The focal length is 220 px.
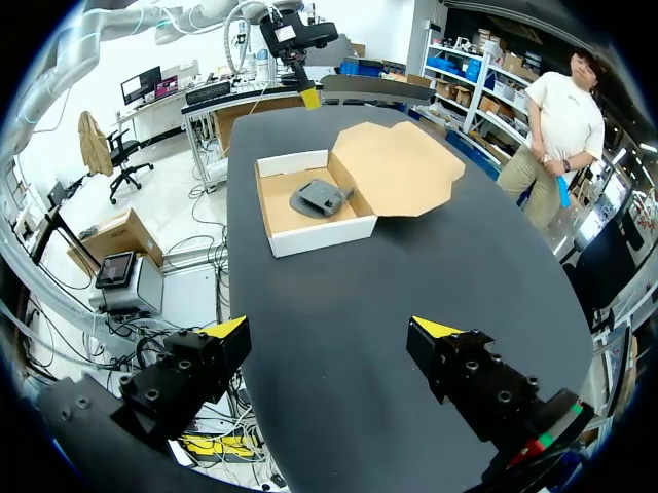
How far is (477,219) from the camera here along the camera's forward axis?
0.37m

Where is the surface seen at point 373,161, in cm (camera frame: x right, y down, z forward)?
(7.2, -14.6, 34.5)

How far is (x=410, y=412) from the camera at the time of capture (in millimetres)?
168

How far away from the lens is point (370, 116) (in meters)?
0.68

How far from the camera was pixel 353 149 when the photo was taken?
1.222 feet

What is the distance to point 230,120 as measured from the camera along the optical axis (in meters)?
1.23

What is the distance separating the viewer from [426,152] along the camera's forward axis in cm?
32.9

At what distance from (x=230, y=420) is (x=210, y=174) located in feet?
5.11

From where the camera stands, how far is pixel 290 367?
195 millimetres

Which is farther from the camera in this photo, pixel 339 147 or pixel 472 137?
pixel 472 137

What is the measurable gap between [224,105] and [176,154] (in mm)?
1521

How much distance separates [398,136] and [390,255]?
24.2 cm

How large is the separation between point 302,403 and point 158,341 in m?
0.95

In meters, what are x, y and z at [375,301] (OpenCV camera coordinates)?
(0.053, 0.065, 0.250)

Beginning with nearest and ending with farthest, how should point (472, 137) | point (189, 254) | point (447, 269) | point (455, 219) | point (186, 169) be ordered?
point (447, 269)
point (455, 219)
point (189, 254)
point (186, 169)
point (472, 137)

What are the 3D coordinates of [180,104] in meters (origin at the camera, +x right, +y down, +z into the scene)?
(-2.103, -1.994, 1.959)

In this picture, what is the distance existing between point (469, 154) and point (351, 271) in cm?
263.3

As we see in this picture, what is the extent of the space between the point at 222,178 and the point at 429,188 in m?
1.58

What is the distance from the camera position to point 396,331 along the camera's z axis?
0.746 ft

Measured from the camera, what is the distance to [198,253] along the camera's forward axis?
3.719 ft

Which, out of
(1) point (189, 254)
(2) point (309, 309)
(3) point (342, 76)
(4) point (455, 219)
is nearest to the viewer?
(2) point (309, 309)

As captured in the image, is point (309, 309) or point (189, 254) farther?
point (189, 254)

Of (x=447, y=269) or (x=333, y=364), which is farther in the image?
(x=447, y=269)
